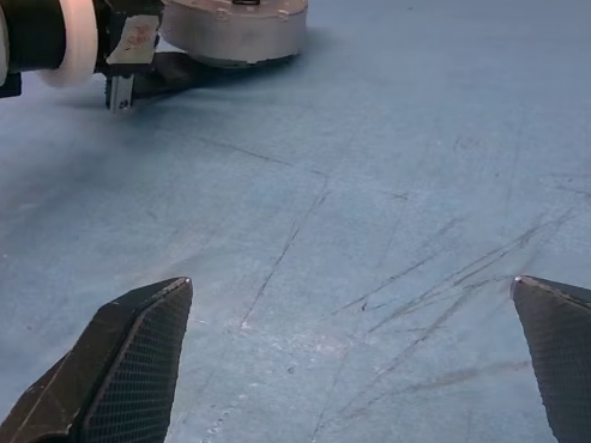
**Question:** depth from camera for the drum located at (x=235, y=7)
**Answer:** Approximately 29.5 cm.

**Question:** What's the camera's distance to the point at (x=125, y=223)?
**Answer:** Approximately 21.4 cm.

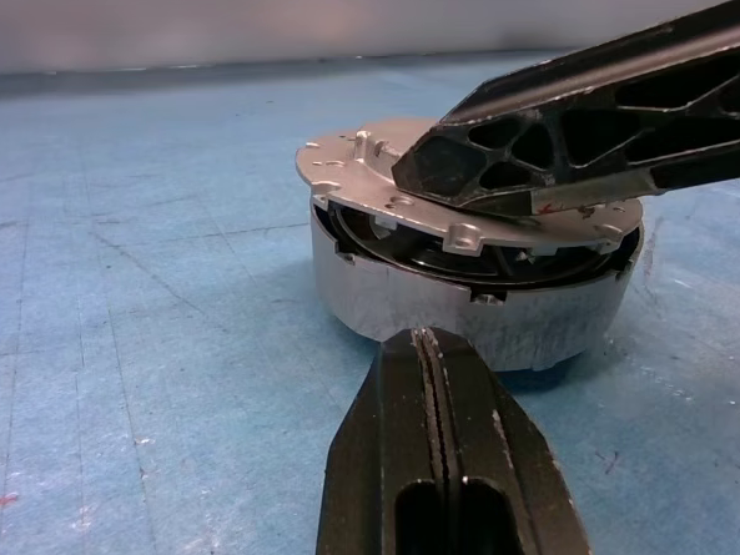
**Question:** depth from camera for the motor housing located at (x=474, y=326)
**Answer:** Approximately 11.0 cm.

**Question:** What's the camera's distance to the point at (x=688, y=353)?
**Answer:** Approximately 14.2 cm.

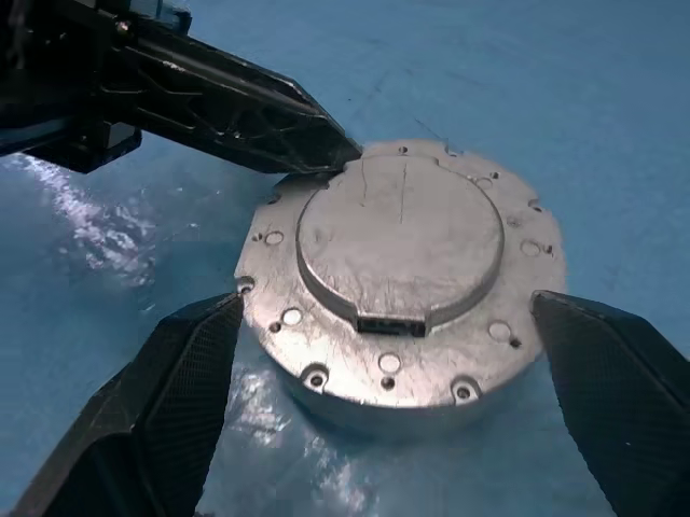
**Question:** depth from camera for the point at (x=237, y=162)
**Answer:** Approximately 13.0 cm.

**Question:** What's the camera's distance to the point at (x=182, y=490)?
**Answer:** Approximately 6.9 cm.

